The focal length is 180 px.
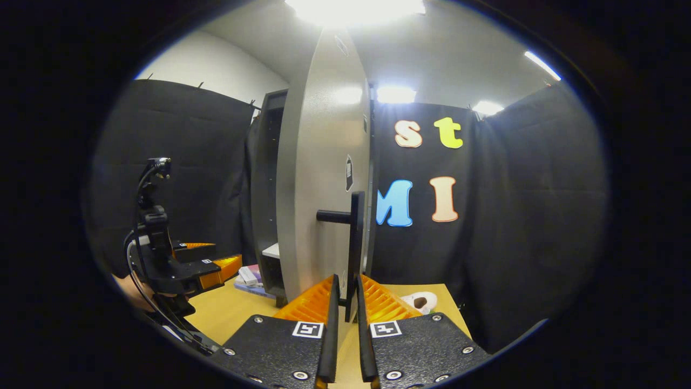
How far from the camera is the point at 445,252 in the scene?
33.54 inches

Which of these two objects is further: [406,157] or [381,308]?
[406,157]

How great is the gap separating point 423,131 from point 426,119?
0.137 m

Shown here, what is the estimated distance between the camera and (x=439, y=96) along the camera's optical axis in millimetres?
1022

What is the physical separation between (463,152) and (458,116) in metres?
0.360

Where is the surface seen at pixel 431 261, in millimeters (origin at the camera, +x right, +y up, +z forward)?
(507, -425, 863)

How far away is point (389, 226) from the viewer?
93.3 centimetres

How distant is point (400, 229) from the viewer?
918mm

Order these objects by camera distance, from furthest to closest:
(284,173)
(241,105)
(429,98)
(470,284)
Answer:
(429,98), (241,105), (470,284), (284,173)

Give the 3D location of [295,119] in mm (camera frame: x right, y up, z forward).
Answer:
(-34, 61, 101)

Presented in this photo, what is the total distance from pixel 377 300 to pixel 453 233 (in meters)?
0.991

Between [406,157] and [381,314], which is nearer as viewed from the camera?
[381,314]

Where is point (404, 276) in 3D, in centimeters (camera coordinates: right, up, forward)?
(34.8, -52.6, 88.3)

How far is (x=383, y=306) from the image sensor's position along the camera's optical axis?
8.7 centimetres

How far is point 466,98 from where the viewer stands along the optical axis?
0.924 m

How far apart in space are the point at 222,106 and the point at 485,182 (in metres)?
1.772

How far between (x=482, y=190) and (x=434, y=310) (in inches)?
31.41

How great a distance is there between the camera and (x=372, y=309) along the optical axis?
0.275 ft

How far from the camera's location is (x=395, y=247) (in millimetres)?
912

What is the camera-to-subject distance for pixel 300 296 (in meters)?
0.099

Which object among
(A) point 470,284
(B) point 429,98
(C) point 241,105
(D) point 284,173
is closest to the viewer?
(D) point 284,173

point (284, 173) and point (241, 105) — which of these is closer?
point (284, 173)

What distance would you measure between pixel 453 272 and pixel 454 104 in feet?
4.656
